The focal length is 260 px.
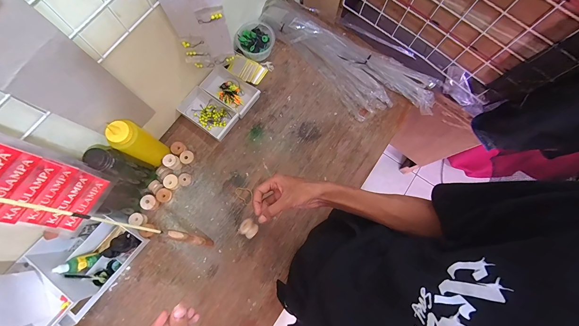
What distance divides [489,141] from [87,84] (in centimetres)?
88.6

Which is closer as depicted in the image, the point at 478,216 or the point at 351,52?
the point at 478,216

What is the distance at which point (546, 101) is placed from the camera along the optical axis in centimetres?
55.6

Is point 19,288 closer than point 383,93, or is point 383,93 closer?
point 19,288

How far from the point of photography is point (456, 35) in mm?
643

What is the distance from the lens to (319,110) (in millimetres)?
720

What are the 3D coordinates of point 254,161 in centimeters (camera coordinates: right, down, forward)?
(-9.1, -0.3, 68.1)

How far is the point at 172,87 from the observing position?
0.622 meters

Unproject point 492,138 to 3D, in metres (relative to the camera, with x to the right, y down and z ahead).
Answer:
(0.513, -0.063, 0.667)

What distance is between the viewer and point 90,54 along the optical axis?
397 millimetres

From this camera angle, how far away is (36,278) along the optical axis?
51.1 cm

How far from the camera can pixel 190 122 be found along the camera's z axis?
27.66 inches

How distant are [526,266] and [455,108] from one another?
741 mm

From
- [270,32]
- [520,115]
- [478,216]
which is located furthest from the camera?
[270,32]

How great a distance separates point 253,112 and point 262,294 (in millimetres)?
453

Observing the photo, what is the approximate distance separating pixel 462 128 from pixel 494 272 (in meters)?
0.781

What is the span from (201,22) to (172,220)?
1.457 ft

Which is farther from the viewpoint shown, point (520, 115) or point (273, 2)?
point (273, 2)

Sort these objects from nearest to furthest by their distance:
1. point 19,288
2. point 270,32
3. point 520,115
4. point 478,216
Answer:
point 478,216
point 19,288
point 520,115
point 270,32

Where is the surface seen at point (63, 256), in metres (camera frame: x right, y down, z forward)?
(-0.499, 0.207, 0.583)

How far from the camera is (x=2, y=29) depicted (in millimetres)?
288

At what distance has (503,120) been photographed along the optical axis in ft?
2.002

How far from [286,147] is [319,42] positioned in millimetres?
297
